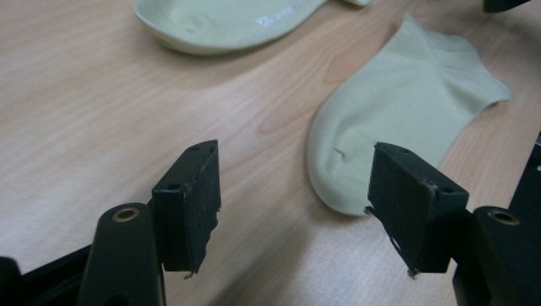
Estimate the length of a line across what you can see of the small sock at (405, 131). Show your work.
Actual size: about 7.3 cm
Edges: (353, 75), (437, 166)
Size in pixels = sqrt((437 - 353)^2 + (166 - 75)^2) = 124 px
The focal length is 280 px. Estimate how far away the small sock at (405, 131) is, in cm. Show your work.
Distance = focal length * actual size / size in pixels = 280 * 7.3 / 124 = 16.5 cm
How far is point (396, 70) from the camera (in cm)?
18.3
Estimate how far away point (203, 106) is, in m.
0.143
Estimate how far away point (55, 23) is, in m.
0.146
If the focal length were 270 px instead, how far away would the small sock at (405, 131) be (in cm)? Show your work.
Distance = focal length * actual size / size in pixels = 270 * 7.3 / 124 = 15.9 cm
